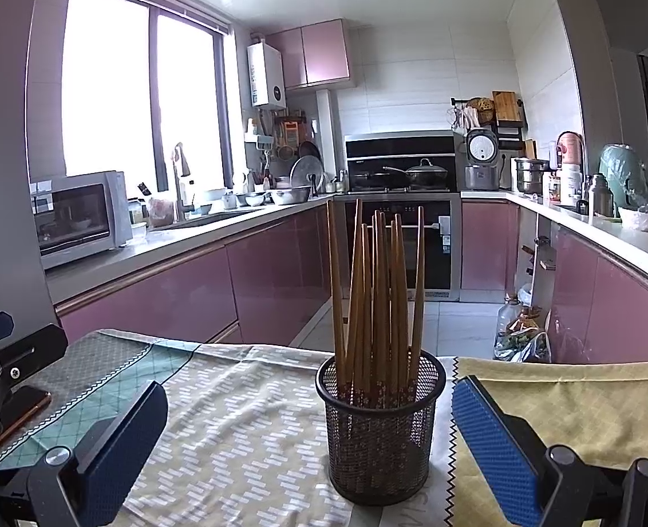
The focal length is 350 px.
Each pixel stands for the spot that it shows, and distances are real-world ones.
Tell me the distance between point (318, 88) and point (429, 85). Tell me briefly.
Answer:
About 0.94 m, straight-line.
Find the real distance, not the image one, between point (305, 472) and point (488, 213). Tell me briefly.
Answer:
2.33 m or so.
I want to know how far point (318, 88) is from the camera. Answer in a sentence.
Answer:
I'd estimate 2.78 m.
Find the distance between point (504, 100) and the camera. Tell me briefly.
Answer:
2.39 m or so.
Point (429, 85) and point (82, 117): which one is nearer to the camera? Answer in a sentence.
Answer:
Point (82, 117) sits closer.
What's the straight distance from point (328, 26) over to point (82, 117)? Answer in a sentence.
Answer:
The distance is about 2.11 m.
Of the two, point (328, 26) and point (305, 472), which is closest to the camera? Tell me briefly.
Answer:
Point (305, 472).
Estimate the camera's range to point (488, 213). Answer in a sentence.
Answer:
It's about 2.22 m away.
